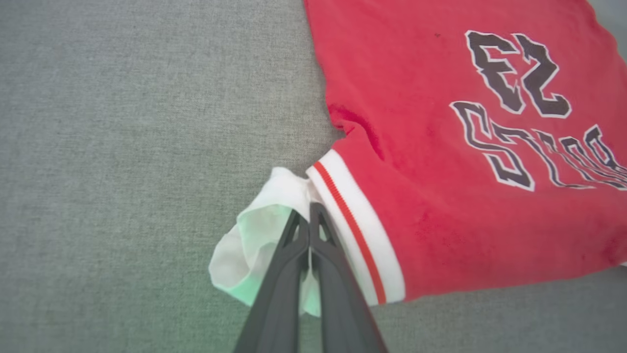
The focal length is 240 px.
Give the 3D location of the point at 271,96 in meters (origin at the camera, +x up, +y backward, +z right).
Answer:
(0.044, -0.146, -0.025)

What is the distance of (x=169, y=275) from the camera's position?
0.11m

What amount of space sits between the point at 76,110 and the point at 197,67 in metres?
0.07

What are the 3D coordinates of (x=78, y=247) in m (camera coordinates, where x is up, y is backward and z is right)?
(-0.039, -0.111, -0.115)

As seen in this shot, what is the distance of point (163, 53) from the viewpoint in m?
0.15

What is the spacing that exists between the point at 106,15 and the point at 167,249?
0.16 metres

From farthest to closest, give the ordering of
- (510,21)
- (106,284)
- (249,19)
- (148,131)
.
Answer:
(510,21) > (249,19) > (148,131) > (106,284)

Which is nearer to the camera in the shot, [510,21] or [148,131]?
[148,131]

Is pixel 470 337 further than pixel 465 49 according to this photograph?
No

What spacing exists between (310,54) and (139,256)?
0.502ft

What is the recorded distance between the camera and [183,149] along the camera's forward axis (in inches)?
5.11

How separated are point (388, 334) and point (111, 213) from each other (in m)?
0.15

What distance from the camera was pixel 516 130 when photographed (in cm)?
15.8

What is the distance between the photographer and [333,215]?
0.309 feet

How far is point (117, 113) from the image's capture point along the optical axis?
0.428 feet

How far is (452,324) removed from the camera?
0.13 meters

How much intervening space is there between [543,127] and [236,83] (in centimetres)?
21.4

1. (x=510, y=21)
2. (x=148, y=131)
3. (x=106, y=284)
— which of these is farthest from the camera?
(x=510, y=21)

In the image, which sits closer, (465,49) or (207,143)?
(207,143)

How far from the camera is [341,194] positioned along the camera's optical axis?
9.7cm

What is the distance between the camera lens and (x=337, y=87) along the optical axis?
0.14 m

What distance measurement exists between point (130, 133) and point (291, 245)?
4.62 inches

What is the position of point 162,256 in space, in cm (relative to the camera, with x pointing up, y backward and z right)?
(-4.4, -11.6, -7.4)
